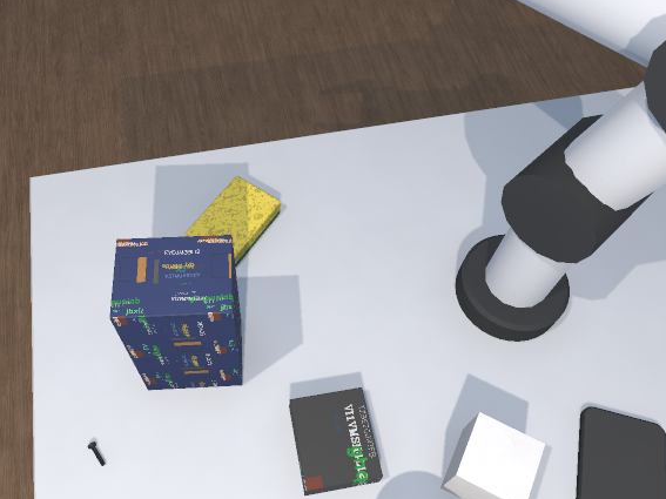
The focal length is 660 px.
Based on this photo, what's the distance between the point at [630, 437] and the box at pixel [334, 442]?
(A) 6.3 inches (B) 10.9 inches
(B) 10.9 inches
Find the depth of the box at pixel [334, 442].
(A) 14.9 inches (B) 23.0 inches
(B) 23.0 inches
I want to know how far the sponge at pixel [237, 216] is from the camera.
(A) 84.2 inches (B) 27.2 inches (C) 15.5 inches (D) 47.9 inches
(B) 27.2 inches
